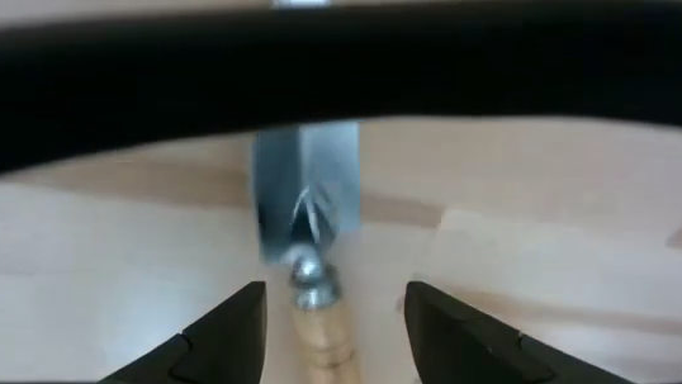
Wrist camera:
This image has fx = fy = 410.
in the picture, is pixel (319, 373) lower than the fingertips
Yes
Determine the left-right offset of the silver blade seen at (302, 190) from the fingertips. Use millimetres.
Left by 10 mm
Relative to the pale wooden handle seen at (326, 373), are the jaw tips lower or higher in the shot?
Higher
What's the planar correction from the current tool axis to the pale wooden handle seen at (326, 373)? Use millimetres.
Left by 1 mm, down by 51 mm
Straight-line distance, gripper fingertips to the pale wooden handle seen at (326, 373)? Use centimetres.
Around 6.2 cm
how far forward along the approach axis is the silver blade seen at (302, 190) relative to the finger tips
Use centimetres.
Around 2.1 cm
